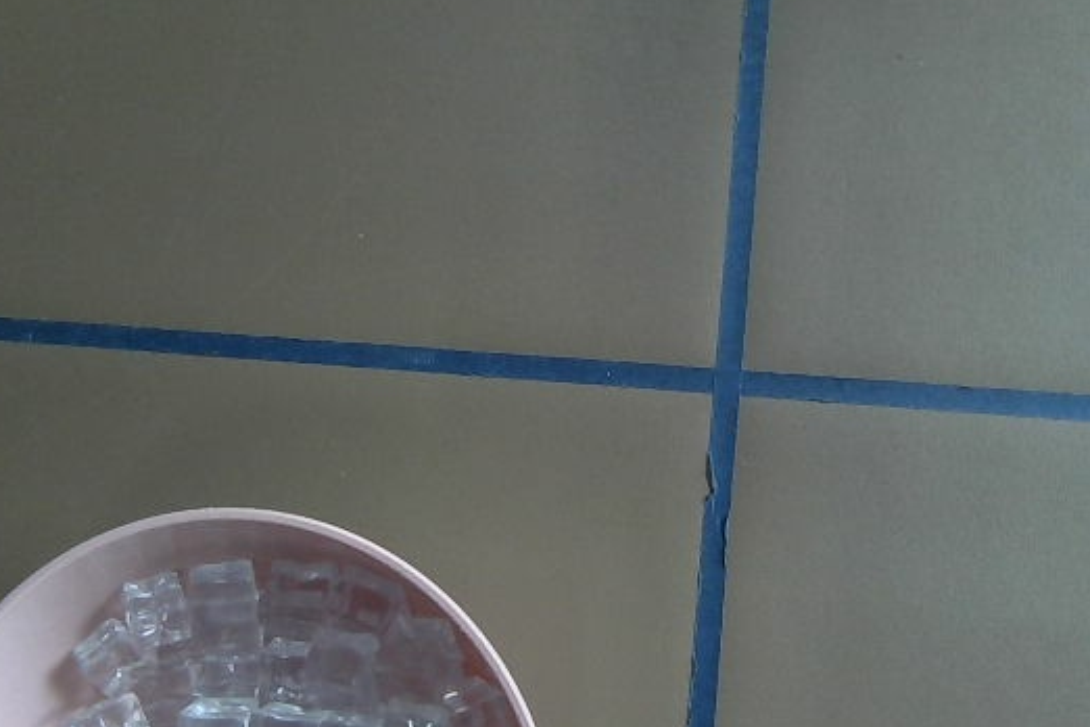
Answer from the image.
(1) Imagine arms parked at each side of the frame. Which arm, right or left, would need to stretch more to reach the ice cube seen at column 105, row 652?
Solution: right
(2) Say someone nudges the ice cube seen at column 105, row 652 straight toward the middle of the picture. Would it slide left or right?
Solution: right
